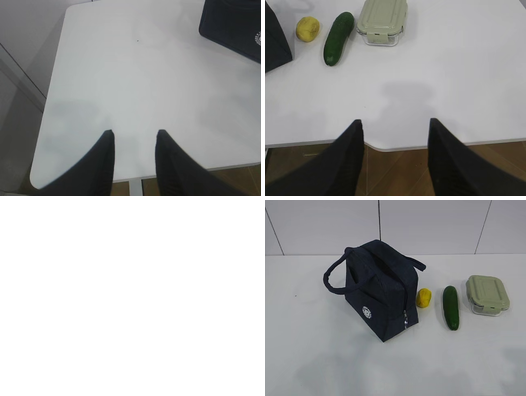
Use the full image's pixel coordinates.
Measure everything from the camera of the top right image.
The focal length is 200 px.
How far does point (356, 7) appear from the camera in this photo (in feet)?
1.86

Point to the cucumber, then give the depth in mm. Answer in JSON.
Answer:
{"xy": [338, 38], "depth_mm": 454}

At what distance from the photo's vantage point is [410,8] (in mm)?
552

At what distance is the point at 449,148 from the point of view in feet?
0.28

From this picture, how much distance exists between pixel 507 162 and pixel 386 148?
1067 mm

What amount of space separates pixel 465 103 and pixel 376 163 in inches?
36.26

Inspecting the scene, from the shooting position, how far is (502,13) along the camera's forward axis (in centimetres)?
52.8

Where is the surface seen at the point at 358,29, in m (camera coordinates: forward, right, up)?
(0.439, -0.084, 0.132)

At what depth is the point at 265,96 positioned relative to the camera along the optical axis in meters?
0.41

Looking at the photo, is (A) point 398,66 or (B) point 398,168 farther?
(B) point 398,168

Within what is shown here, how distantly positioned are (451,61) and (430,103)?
11.9 centimetres

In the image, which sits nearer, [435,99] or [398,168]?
[435,99]

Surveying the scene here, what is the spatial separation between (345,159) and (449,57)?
0.41 meters

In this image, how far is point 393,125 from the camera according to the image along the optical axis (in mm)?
367

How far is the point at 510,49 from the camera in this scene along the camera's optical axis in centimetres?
45.9

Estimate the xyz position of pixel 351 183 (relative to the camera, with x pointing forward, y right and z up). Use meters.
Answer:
(0.094, -0.021, -0.043)

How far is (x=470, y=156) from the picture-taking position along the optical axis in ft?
0.26
